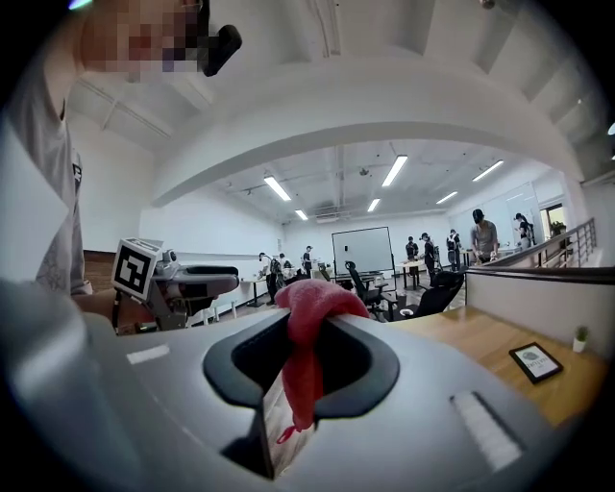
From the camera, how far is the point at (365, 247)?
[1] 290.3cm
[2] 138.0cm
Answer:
1
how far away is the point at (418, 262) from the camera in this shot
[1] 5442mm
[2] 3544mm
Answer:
2
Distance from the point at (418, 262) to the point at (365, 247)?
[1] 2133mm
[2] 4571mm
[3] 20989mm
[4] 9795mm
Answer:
1
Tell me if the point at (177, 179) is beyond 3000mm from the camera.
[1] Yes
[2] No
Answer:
2
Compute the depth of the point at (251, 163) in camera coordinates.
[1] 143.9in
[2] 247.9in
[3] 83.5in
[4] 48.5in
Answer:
4
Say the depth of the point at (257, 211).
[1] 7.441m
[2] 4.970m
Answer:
2
